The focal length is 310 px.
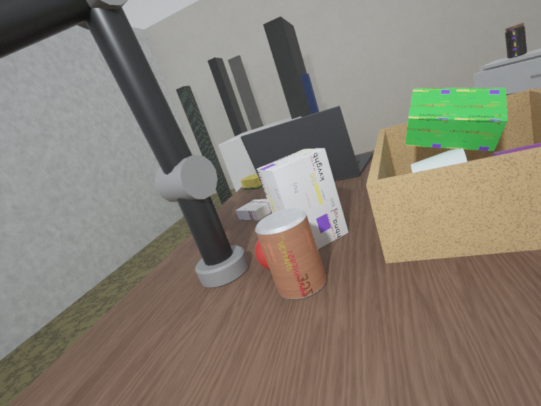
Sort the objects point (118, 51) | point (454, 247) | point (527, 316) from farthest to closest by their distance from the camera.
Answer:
point (118, 51) → point (454, 247) → point (527, 316)

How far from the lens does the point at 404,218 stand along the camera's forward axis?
410mm

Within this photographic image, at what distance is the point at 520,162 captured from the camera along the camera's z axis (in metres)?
0.34

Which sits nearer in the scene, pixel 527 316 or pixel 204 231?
pixel 527 316

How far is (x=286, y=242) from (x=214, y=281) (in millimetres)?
193

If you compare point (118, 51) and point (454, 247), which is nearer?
point (454, 247)

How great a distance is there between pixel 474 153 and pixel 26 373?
98.15 inches

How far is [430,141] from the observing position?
0.54m

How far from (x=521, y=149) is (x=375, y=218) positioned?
0.21m

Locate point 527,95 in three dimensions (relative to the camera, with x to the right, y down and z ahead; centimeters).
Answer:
(51.1, -21.5, 62.1)

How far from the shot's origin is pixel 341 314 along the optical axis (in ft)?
1.23

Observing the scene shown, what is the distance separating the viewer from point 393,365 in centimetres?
28.9

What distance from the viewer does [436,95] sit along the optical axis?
0.53 metres

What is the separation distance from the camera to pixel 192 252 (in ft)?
2.42

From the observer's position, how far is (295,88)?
2079mm

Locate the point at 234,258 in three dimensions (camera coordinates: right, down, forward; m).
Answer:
(-0.061, 0.097, 0.540)

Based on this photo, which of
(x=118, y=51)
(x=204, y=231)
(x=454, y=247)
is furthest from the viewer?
(x=204, y=231)

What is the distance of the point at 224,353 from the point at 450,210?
32.7 centimetres

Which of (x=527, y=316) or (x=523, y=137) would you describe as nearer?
(x=527, y=316)

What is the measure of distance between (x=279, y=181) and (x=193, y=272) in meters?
0.28

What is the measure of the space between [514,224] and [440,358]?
19.6cm

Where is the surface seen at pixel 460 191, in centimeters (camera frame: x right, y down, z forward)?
(22.8, -1.3, 37.3)

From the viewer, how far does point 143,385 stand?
0.37m
